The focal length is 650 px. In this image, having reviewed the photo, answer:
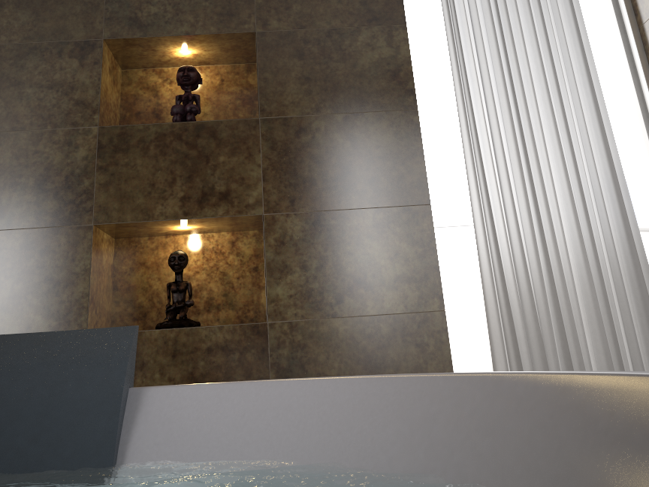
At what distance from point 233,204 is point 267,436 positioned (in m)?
1.19

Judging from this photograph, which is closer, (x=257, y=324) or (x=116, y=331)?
(x=116, y=331)

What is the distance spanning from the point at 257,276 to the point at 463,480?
1.70m

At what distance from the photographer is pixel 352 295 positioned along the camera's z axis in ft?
7.40

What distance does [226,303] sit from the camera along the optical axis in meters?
2.52

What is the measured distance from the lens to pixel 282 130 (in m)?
2.33

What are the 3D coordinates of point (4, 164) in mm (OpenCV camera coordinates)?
(-1134, -272, 2269)

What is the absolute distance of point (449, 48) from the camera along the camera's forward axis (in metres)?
2.37

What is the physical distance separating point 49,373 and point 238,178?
3.54 ft

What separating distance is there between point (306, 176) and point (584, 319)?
1032mm

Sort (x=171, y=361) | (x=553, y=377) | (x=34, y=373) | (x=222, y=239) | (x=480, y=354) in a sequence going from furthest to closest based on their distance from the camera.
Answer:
(x=480, y=354)
(x=222, y=239)
(x=171, y=361)
(x=34, y=373)
(x=553, y=377)

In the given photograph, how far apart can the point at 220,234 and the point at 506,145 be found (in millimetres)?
1127

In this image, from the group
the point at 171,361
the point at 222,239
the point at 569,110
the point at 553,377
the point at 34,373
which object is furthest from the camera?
the point at 222,239

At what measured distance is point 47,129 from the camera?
90.4 inches

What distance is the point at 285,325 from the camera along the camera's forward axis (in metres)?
2.23

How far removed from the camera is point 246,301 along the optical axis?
252 cm

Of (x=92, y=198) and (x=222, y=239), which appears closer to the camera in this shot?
(x=92, y=198)

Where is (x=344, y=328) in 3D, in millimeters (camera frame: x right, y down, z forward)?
(64, 270, 2237)

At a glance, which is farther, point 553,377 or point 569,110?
point 569,110

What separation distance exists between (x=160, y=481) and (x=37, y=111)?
171 cm

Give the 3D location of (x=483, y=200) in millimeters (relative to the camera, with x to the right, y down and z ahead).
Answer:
(546, -150, 2266)

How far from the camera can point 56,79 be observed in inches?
91.6

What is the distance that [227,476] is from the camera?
40.9 inches
